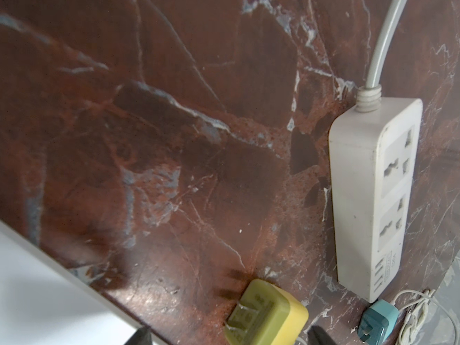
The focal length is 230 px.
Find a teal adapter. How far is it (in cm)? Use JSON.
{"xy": [380, 315], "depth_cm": 29.4}
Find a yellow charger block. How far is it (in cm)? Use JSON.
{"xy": [266, 321], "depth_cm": 13.7}
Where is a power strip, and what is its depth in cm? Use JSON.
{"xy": [373, 140], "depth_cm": 12.9}
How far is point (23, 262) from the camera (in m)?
0.079
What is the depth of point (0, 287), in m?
0.078
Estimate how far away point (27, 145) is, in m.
0.072
